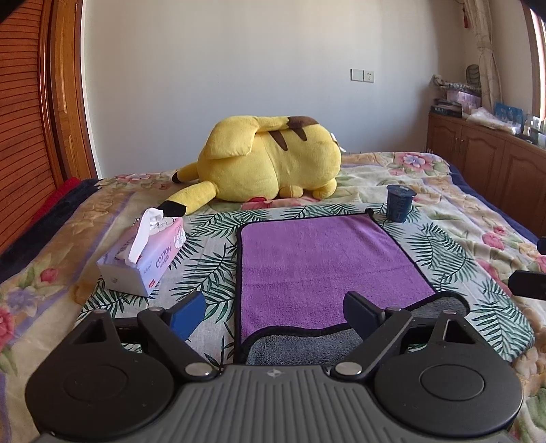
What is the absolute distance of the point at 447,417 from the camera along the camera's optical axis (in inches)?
1.40

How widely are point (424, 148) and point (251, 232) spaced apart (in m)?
1.790

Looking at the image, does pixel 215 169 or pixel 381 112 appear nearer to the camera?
pixel 215 169

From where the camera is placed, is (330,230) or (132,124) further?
(132,124)

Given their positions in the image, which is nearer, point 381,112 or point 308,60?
point 308,60

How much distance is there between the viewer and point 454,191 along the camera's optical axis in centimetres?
71.9

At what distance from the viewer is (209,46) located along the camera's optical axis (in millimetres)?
1193

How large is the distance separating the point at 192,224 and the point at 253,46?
1.345 metres

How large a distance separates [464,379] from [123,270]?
36.6 cm

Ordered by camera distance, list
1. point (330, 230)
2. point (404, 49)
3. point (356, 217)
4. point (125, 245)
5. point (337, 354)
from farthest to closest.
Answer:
point (404, 49), point (356, 217), point (330, 230), point (125, 245), point (337, 354)

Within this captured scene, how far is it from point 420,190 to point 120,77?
1809 millimetres

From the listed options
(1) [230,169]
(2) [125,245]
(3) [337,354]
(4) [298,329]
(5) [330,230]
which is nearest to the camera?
(3) [337,354]

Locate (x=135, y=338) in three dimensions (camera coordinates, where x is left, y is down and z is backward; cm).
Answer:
(5.7, 4.1, -8.5)

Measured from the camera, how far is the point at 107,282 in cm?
32.4

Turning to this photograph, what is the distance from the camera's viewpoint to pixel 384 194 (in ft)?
2.213

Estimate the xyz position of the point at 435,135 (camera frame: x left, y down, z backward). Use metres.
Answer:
(-1.162, -0.736, -1.474)

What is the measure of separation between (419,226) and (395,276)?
0.207 meters

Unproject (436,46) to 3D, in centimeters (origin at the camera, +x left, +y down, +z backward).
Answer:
(-119.8, -142.3, -119.9)

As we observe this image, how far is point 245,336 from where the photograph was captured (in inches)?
10.45

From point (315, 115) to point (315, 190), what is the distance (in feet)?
3.465

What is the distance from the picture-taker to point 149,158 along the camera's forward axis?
153.0 cm

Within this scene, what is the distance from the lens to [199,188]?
571 mm

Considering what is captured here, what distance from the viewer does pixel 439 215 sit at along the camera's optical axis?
0.566 m
